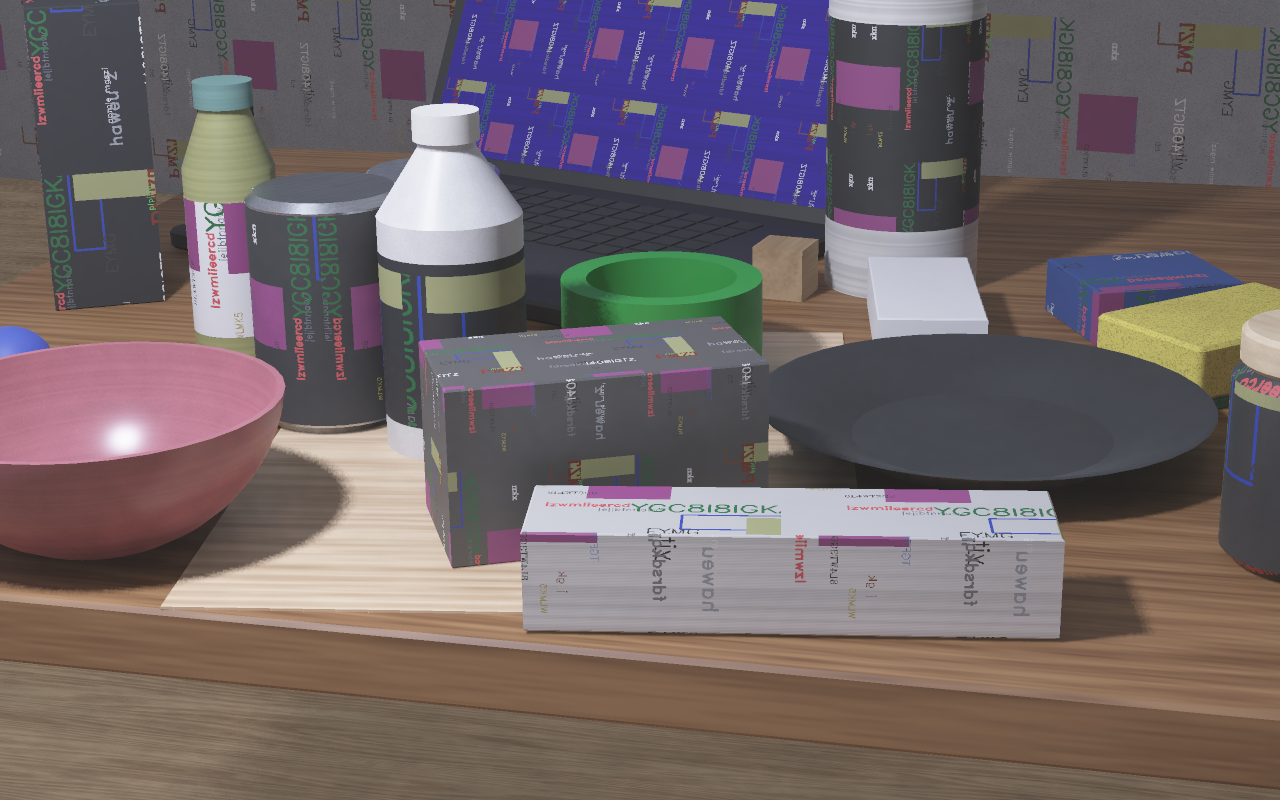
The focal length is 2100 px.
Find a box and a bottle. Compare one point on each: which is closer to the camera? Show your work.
Box: pixel (583, 420), depth ≈ 82.4 cm
Bottle: pixel (218, 208), depth ≈ 106.2 cm
Depths: 82.4 < 106.2
Closer to the camera: box
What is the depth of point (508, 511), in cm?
82.8
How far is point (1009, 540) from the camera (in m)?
0.75
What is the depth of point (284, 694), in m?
2.34
